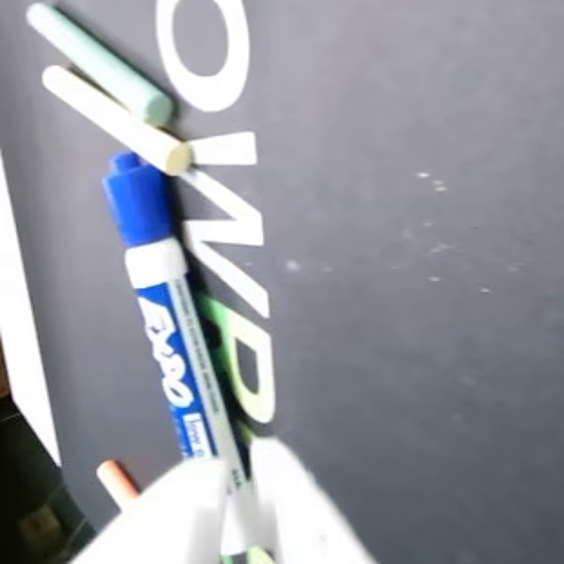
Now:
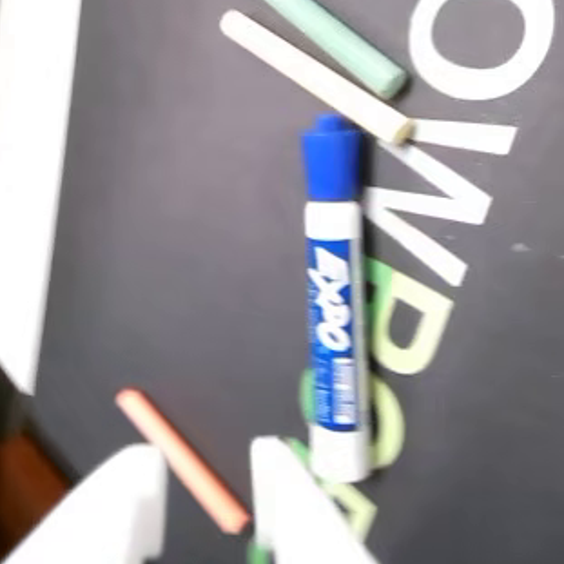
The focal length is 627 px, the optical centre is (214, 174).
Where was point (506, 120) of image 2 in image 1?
[246, 126]
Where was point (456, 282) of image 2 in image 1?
[265, 312]
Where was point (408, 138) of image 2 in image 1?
[191, 163]
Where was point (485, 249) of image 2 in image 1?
[274, 271]
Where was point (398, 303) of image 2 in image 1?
[237, 343]
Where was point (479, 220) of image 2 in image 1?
[261, 240]
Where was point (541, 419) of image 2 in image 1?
[370, 463]
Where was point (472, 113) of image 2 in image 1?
[223, 124]
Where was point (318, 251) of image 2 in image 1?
[140, 300]
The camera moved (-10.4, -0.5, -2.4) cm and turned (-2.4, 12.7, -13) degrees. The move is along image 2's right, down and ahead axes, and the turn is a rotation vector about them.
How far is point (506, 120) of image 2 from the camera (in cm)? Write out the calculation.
Same point in image 1: (246, 126)
Lens distortion: small
Without the rotation = (246, 126) rotated by (2.4, -12.7, 13) degrees = (120, 92)
Disparity in x = 120 - 506 = -386 px
Pixels from centre = 120 - 214 = -94 px
Depth = (focal length × move right - pixels from centre × move ahead) / disparity = (627 × (-10.4) - (-94) × (-2.4)) / (-386) = (-6520.8 - 225.6) / (-386) = -6746.4 / (-386) = 17.5 cm
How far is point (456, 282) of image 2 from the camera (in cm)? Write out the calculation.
Same point in image 1: (265, 312)
Lens distortion: small
Without the rotation = (265, 312) rotated by (2.4, -12.7, 13) degrees = (97, 278)
Disparity in x = 97 - 456 = -359 px
Pixels from centre = 97 - 214 = -117 px
Depth = (focal length × move right - pixels from centre × move ahead) / disparity = (627 × (-10.4) - (-117) × (-2.4)) / (-359) = (-6520.8 - 280.8) / (-359) = -6801.6 / (-359) = 18.9 cm
